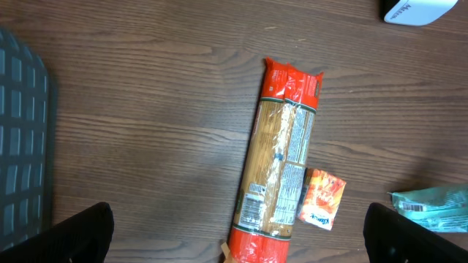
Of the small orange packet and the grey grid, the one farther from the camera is the small orange packet.
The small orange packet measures 0.055 m across.
